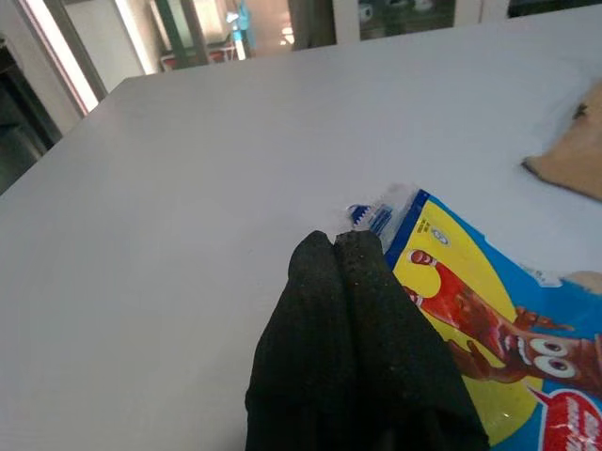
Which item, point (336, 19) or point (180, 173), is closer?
point (180, 173)

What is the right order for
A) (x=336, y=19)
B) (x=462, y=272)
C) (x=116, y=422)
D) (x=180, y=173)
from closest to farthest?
(x=462, y=272) < (x=116, y=422) < (x=180, y=173) < (x=336, y=19)

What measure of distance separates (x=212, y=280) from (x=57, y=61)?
132.1 centimetres

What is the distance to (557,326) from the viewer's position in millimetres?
126

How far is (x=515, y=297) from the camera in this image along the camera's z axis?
5.59 inches

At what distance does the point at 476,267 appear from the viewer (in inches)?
5.60

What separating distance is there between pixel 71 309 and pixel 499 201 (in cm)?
29.2

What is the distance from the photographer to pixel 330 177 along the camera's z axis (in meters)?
0.310

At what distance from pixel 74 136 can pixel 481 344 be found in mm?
515

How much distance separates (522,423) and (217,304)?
0.170 meters

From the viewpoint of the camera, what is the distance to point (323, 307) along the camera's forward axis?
0.218 ft

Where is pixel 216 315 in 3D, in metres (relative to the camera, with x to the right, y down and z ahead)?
(-0.050, 0.054, 0.229)

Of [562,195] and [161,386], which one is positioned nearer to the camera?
[161,386]

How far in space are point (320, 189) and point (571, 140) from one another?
183 millimetres

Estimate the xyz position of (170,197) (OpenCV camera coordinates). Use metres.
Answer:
(-0.113, -0.024, 0.332)

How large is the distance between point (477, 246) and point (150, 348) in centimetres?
18.2

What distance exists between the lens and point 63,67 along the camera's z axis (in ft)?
4.050

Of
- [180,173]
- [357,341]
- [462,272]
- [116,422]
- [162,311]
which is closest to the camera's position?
[357,341]

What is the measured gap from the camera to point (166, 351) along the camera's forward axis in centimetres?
21.6

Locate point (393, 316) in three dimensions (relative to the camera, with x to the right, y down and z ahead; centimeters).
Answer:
(1.5, 1.5, 6.4)

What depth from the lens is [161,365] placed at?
0.688 ft

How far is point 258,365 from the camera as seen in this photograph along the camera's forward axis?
64 millimetres

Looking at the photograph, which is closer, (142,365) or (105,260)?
(142,365)
